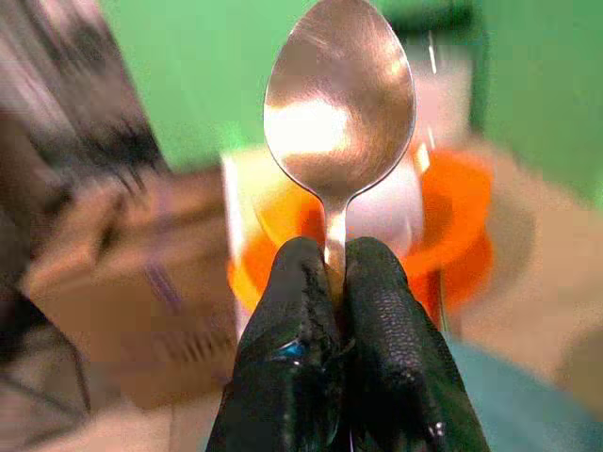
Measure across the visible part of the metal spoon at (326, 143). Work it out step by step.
Real size ≈ 4.0 cm
Edge pixels: (264, 117), (389, 170)
Size in pixels = sqrt((389 - 264)^2 + (170 - 117)^2) = 136 px
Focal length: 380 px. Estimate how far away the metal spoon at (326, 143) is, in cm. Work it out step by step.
Distance = focal length * real size / size in pixels = 380 * 4.0 / 136 = 11.2 cm
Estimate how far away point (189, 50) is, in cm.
45.8
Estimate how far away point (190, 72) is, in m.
0.472
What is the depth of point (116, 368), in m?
0.848
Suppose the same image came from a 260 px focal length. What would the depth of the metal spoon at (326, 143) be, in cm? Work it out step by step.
Distance = focal length * real size / size in pixels = 260 * 4.0 / 136 = 7.6 cm
